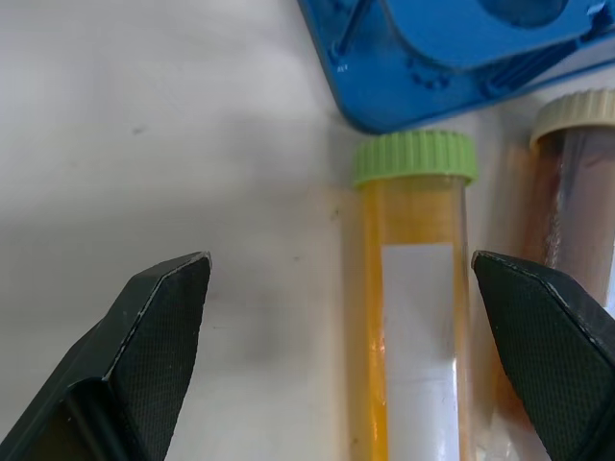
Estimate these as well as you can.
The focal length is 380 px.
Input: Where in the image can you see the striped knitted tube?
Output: not in view
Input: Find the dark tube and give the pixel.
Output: <578, 181>
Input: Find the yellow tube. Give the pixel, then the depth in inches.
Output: <416, 288>, 4 inches
